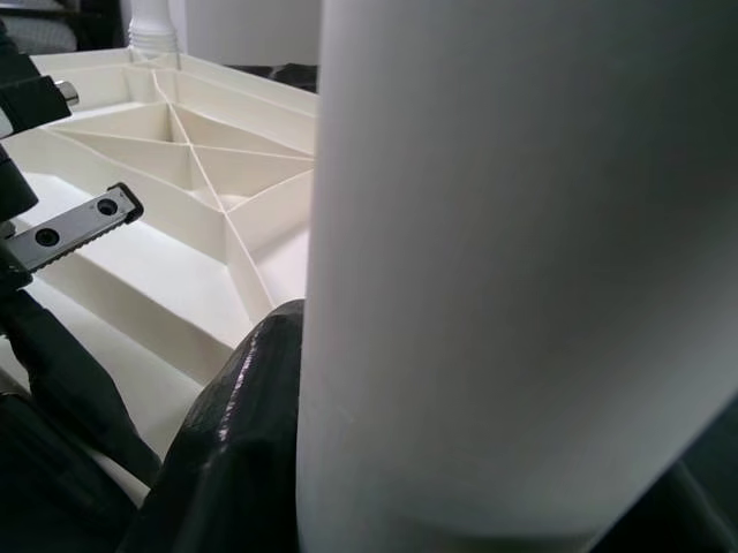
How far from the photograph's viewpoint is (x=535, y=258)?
40mm

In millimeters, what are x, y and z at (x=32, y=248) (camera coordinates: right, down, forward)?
(-100, -7, 141)

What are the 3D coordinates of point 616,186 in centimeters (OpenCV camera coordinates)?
(2.0, -0.7, 3.7)

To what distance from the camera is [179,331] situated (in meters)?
0.20

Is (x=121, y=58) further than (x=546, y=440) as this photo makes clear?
Yes

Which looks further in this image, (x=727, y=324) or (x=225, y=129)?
(x=225, y=129)

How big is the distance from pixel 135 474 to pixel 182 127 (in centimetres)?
29.6

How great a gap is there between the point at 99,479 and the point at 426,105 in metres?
0.16

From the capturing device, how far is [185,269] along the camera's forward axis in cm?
27.3

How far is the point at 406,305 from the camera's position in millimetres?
46

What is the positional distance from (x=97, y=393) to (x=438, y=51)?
16.2 cm

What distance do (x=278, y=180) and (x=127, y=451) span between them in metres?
0.21

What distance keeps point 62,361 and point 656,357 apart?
0.548ft

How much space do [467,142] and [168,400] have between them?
0.20 metres

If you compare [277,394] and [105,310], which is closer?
[277,394]

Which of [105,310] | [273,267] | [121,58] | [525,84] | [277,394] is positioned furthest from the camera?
[121,58]

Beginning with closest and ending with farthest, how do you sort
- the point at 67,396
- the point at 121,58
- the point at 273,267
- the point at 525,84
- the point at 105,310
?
the point at 525,84 → the point at 67,396 → the point at 105,310 → the point at 273,267 → the point at 121,58

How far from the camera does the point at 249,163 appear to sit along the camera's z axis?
322 mm

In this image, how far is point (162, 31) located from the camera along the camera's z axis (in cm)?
48.9

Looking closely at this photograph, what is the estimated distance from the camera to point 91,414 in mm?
152

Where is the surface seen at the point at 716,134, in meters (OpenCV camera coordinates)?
(0.027, -0.010, 0.035)

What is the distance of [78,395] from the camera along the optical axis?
15.1 cm

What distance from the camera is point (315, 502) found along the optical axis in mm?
56
